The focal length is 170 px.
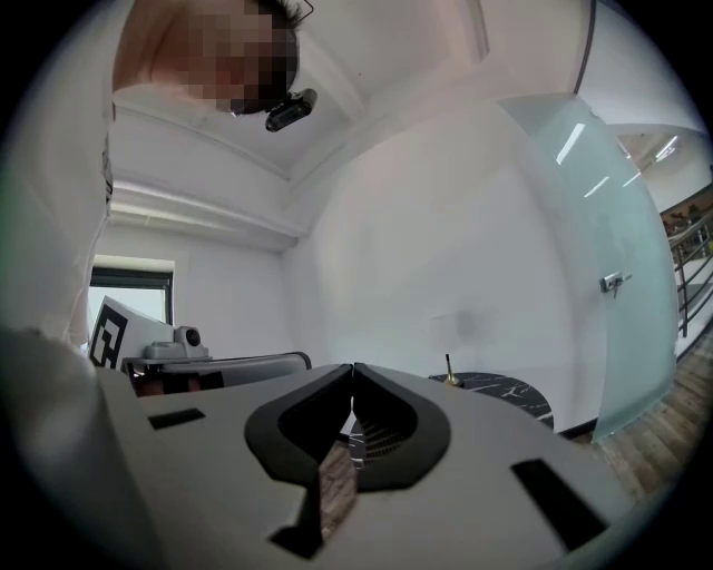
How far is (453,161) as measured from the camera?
0.882 meters

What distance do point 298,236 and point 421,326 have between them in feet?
4.400

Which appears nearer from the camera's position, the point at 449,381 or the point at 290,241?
the point at 449,381

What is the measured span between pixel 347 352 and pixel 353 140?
1947 millimetres

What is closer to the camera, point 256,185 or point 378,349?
point 378,349

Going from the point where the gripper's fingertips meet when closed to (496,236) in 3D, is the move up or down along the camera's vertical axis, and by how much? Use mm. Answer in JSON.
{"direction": "up", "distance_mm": 318}

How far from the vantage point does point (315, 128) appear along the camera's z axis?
1.573 meters

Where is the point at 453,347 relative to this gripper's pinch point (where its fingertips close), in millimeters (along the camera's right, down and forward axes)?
(479, 266, 628)

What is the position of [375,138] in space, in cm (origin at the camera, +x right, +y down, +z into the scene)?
(15.9, -127.3, 121.2)

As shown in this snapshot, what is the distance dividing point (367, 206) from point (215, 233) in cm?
123.4

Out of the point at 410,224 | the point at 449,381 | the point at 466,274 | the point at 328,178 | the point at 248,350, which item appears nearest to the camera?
the point at 449,381

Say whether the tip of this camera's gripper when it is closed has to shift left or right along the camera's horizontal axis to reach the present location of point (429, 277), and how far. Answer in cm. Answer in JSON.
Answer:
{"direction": "right", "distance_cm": 44.6}

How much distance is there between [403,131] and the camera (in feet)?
3.490

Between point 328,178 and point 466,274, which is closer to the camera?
point 466,274

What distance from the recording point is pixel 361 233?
4.091 ft

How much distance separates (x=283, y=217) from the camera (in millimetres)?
1844

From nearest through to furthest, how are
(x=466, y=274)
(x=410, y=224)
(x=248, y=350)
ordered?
(x=466, y=274) → (x=410, y=224) → (x=248, y=350)

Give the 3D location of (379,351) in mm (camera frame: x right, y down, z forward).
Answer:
(153, 487, 1150)

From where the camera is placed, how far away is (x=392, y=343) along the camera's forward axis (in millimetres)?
1101

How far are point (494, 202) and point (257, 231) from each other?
68.33 inches

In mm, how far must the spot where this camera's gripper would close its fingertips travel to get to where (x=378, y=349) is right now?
1140

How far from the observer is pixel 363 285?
1.230 meters

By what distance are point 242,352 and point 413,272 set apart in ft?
4.855

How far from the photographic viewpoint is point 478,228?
2.738 feet

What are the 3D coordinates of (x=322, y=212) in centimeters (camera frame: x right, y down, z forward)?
(-32.9, -66.2, 148.1)

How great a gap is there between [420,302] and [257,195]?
1963mm

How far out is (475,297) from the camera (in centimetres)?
84.4
